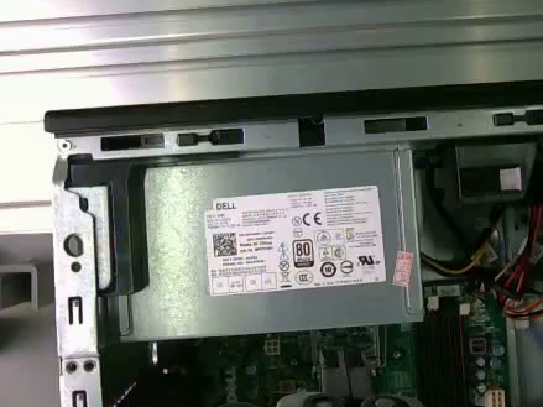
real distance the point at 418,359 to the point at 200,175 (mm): 229
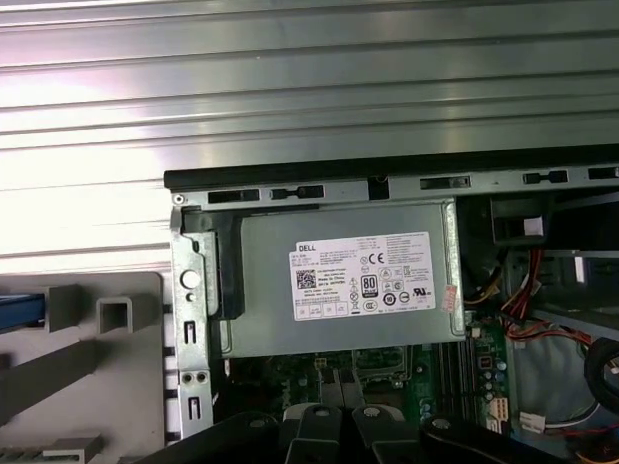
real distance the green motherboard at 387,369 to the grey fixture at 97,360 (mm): 266
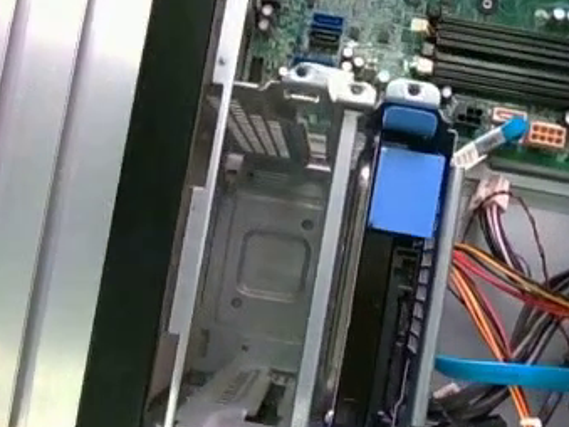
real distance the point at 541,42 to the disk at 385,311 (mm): 211
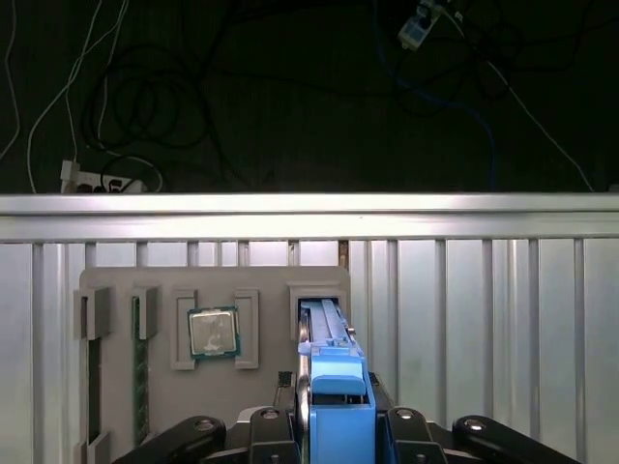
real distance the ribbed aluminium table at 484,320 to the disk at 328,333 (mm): 202
